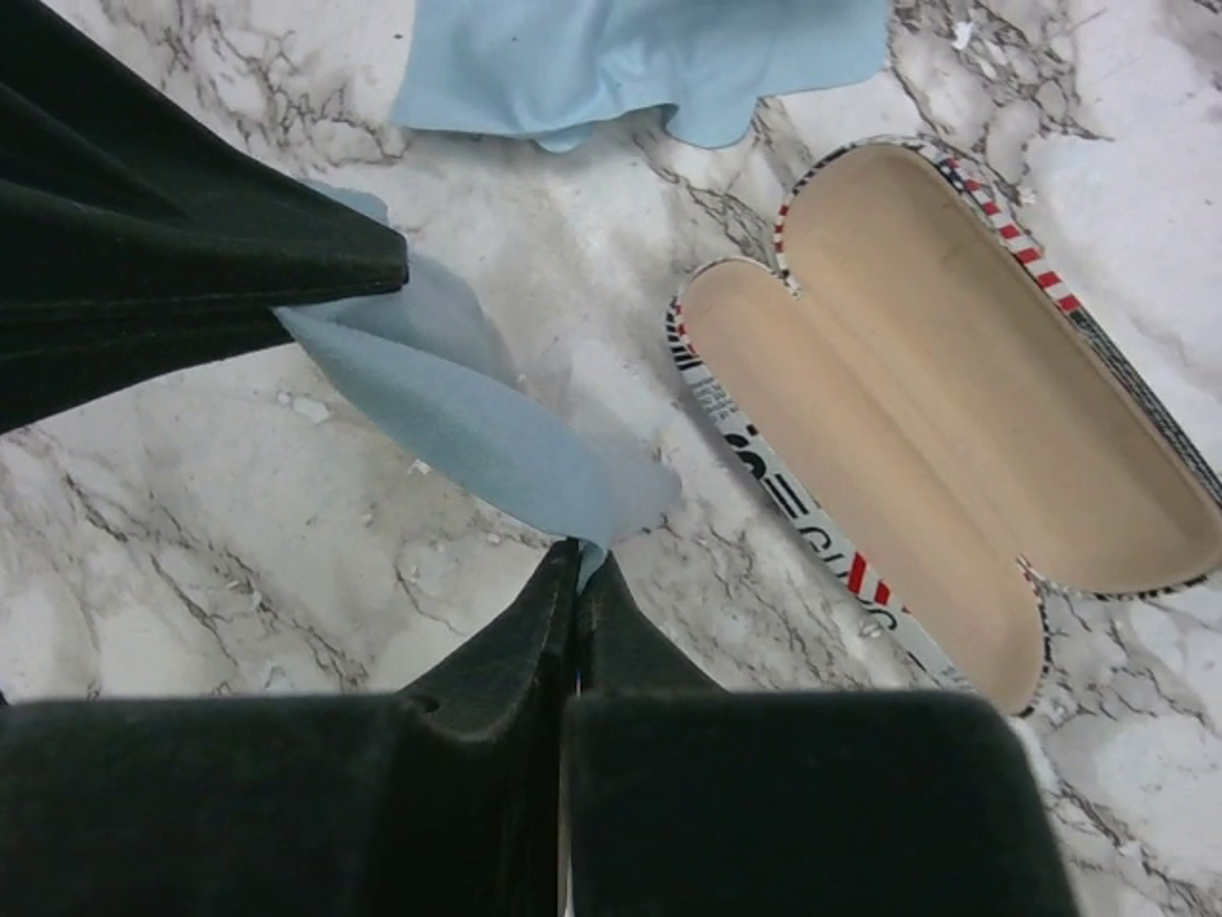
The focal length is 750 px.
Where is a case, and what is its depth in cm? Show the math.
Position in the image: (936, 409)
Edges: (779, 213), (1077, 593)
Apparent span = √((1077 − 779)² + (593 − 213)²) = 483 px
True span ≈ 15.6 cm
Distance from the camera = focal length × true span ÷ apparent span = 750 × 15.6 ÷ 483 = 24.2 cm
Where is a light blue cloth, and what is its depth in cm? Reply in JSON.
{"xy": [468, 409], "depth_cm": 11.6}
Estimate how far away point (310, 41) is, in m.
0.243
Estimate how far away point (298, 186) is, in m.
0.115
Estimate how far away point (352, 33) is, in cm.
24.2
